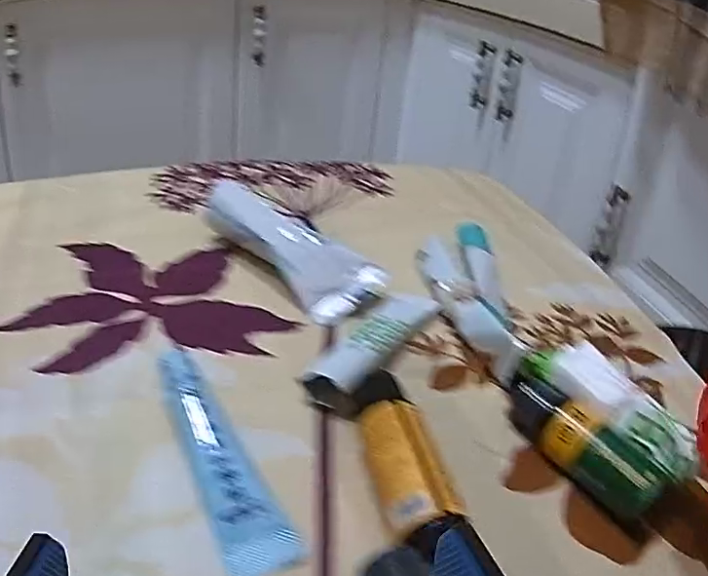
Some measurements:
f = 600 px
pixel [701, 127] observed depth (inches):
23.3
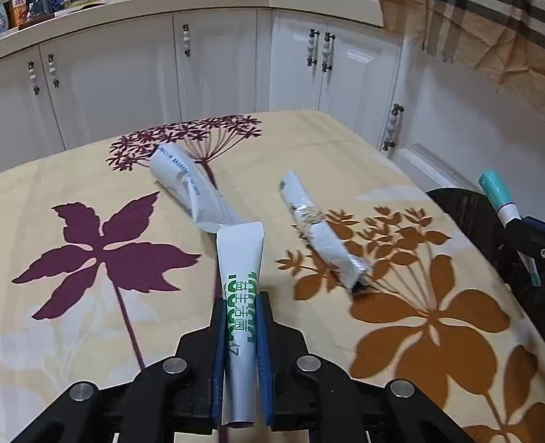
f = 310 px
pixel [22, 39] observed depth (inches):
21.0
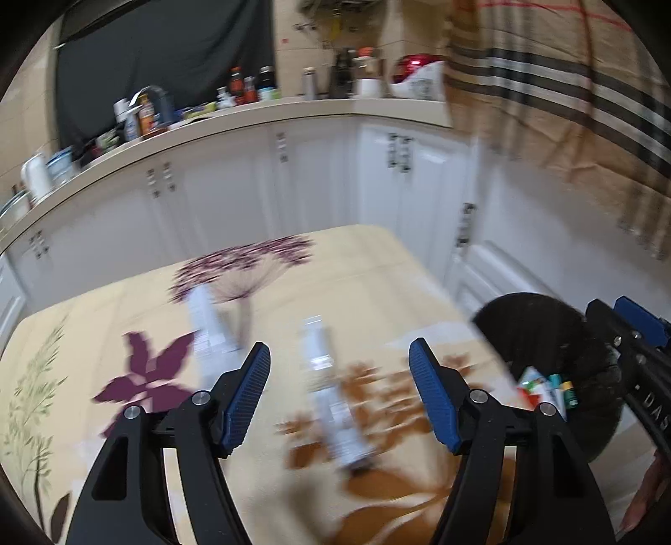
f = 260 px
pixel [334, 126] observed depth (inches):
34.2
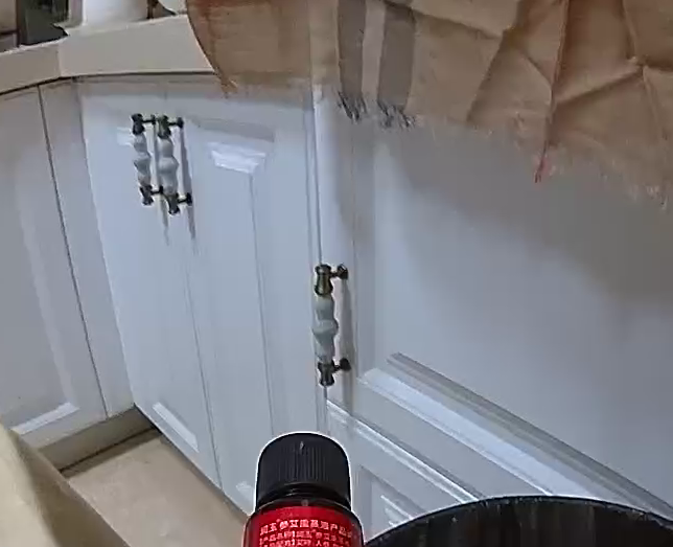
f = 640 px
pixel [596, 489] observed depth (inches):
15.9
